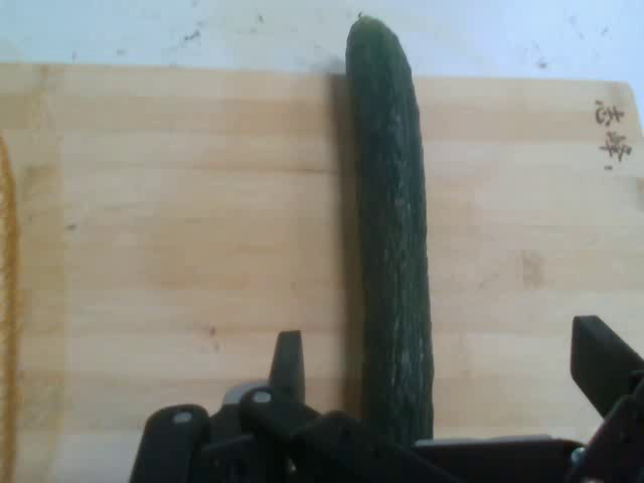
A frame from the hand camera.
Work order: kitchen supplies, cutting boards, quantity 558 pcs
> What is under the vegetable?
It is a light wooden board.
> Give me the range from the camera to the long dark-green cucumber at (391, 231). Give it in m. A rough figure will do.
0.31
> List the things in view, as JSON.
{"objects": ["cucumber", "wooden board", "black gripper", "white surface"]}
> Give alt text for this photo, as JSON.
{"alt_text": "A long dark-green cucumber on a wooden board, with black gripper parts at the bottom of the view"}
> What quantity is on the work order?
The work order lists 558 pcs.
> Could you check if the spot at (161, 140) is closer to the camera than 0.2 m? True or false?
False
